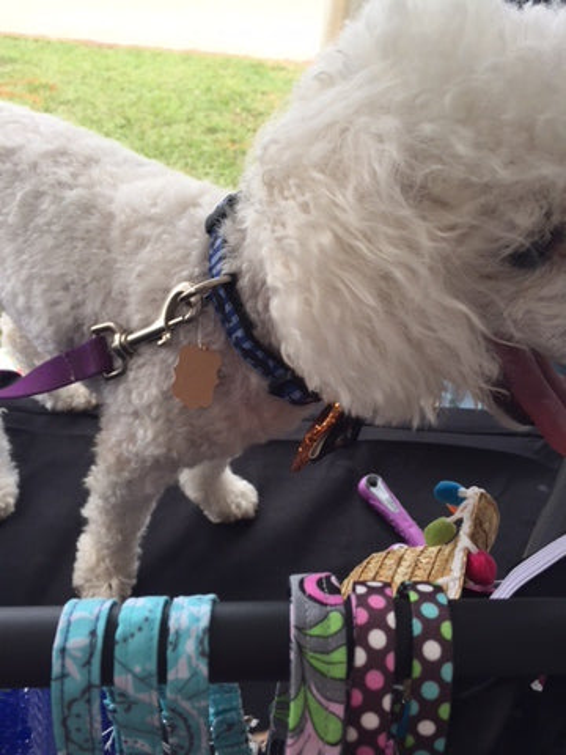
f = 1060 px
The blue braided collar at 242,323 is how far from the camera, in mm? 550 millimetres.
